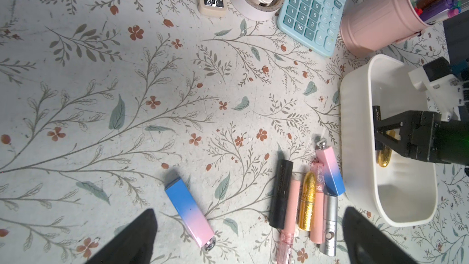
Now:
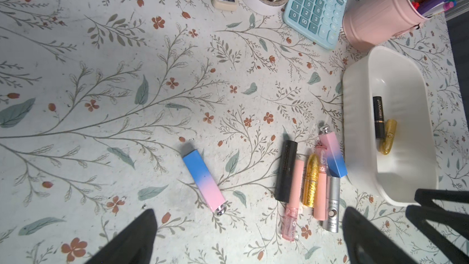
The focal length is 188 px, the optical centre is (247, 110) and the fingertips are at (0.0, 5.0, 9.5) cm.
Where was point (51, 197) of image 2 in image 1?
[7, 247]
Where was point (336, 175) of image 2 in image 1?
[334, 194]
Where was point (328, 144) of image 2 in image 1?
[325, 160]
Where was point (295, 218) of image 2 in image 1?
[291, 244]
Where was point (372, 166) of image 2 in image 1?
[370, 182]
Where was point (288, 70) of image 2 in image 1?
[282, 81]
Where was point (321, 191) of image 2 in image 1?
[318, 211]
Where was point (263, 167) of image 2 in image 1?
[256, 190]
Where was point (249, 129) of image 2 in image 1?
[240, 149]
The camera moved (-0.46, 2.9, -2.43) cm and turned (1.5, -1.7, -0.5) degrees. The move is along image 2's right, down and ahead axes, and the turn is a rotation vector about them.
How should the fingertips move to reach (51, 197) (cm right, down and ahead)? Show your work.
Same point in image 1: (7, 247)
Lens distortion: small
Corrected for the turn = (7, 247) rotated by (-1.5, 1.7, 0.5) degrees = (16, 247)
Parallax in y = 247 − 197 = 50 px
Pixels from centre = 247 − 110 = 137 px
Depth = (focal length × move down − pixels from centre × move ahead) / parallax = (188 × 2.9 − 137 × (-2.43)) / 50 = (545.2 − (-332.91)) / 50 = 878.11 / 50 = 17.6 cm
Right of the camera ≈ -18.4 cm
Down from the camera ≈ 7.6 cm
Offset = (right, down, depth) − fingertips = (-18.4, 7.6, 17.6) − (0.0, 5.0, 9.5) = (-18.4, 2.6, 8.1) cm
Between the fingers? no
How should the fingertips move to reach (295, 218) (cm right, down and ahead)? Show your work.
Same point in image 1: (291, 244)
Lens distortion: small
Corrected for the turn = (291, 244) rotated by (-1.5, 1.7, 0.5) degrees = (297, 253)
Parallax in y = 253 − 218 = 35 px
Pixels from centre = 253 − 110 = 143 px
Depth = (focal length × move down − pixels from centre × move ahead) / parallax = (188 × 2.9 − 143 × (-2.43)) / 35 = (545.2 − (-347.49)) / 35 = 892.69 / 35 = 25.5 cm
Right of the camera ≈ 6.5 cm
Down from the camera ≈ 13.7 cm
Offset = (right, down, depth) − fingertips = (6.5, 13.7, 25.5) − (0.0, 5.0, 9.5) = (6.5, 8.7, 16.0) cm
Between the fingers? no
